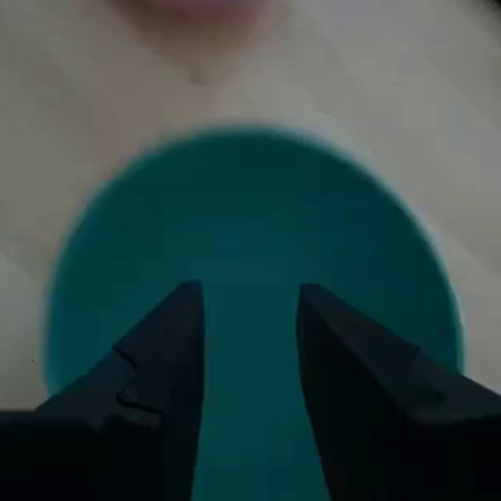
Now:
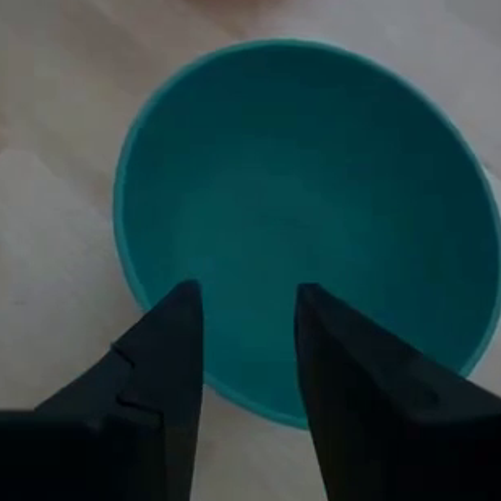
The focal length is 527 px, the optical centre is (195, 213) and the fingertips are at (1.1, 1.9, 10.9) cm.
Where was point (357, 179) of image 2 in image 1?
[315, 257]
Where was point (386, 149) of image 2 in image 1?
[347, 233]
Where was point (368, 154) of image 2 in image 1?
[328, 235]
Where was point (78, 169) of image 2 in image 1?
[15, 237]
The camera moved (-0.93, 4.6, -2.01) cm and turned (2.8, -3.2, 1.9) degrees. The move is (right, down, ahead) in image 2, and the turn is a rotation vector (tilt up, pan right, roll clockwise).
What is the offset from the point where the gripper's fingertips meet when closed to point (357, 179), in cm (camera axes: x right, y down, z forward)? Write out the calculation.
Same point in image 1: (315, 257)
Lens distortion: small
Corrected for the turn = (315, 257) rotated by (-2.8, 3.2, -1.9) degrees = (349, 279)
Disparity in y = 279 - 179 = 100 px
Pixels from centre = 279 - 213 = 66 px
Depth = (focal length * move down - pixels from centre * move ahead) / disparity = (527 * 4.6 - 66 * (-2.01)) / 100 = (2424.2 - (-132.66)) / 100 = 2556.86 / 100 = 25.6 cm
Right of the camera = (x - centre x) * depth / focal length = (357 - 195) * 25.6 / 527 = 7.9 cm
Down from the camera = (y - centre y) * depth / focal length = (179 - 213) * 25.6 / 527 = -1.7 cm
Offset = (right, down, depth) - fingertips = (7.9, -1.7, 25.6) - (1.1, 1.9, 10.9) = (6.8, -3.6, 14.7) cm
Would closing now pinch that exact spot? no
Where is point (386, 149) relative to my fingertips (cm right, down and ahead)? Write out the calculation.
Same point in image 1: (347, 233)
Lens distortion: small
Corrected for the turn = (347, 233) rotated by (-2.8, 3.2, -1.9) degrees = (381, 254)
Disparity in y = 254 - 149 = 105 px
Pixels from centre = 254 - 213 = 41 px
Depth = (focal length * move down - pixels from centre * move ahead) / disparity = (527 * 4.6 - 41 * (-2.01)) / 105 = (2424.2 - (-82.41)) / 105 = 2506.61 / 105 = 23.9 cm
Right of the camera = (x - centre x) * depth / focal length = (386 - 195) * 23.9 / 527 = 8.7 cm
Down from the camera = (y - centre y) * depth / focal length = (149 - 213) * 23.9 / 527 = -2.9 cm
Offset = (right, down, depth) - fingertips = (8.7, -2.9, 23.9) - (1.1, 1.9, 10.9) = (7.6, -4.8, 13.0) cm
Would closing now pinch that exact spot? no
